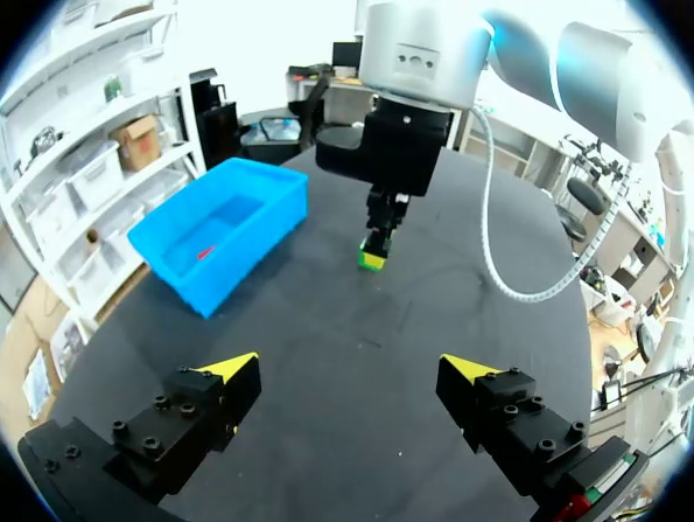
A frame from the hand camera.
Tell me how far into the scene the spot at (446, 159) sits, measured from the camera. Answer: 0.608 m
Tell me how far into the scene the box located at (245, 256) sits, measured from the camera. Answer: 0.276 m
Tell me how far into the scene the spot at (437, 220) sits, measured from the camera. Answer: 0.400 m
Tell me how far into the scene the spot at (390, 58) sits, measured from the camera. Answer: 0.119 m
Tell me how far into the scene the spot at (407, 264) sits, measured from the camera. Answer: 0.323 m
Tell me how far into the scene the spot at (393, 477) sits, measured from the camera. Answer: 0.150 m
